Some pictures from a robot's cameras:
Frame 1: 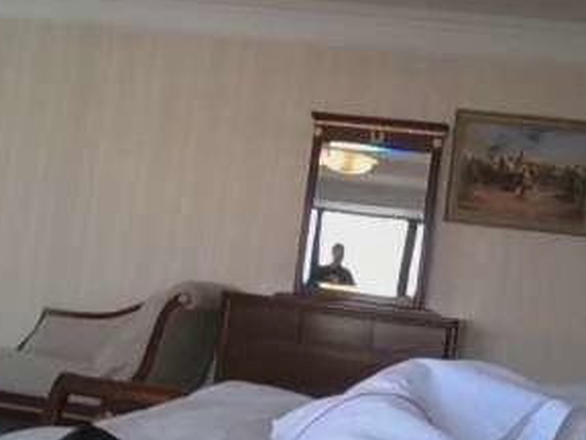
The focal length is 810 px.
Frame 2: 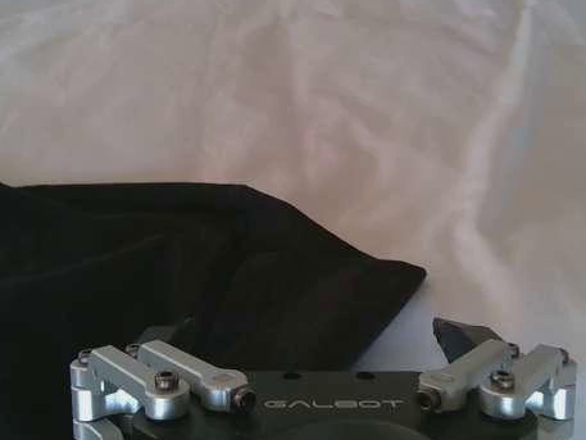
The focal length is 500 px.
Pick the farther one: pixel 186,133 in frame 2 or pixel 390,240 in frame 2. pixel 186,133 in frame 2
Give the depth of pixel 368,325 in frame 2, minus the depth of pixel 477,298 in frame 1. -12.4 ft
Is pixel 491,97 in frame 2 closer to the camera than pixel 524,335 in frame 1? yes
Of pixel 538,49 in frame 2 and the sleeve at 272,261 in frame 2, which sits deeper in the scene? pixel 538,49 in frame 2
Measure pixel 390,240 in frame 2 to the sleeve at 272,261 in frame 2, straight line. 0.2 ft
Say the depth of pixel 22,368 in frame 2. 0.7 ft
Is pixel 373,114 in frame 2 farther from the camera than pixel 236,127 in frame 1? no
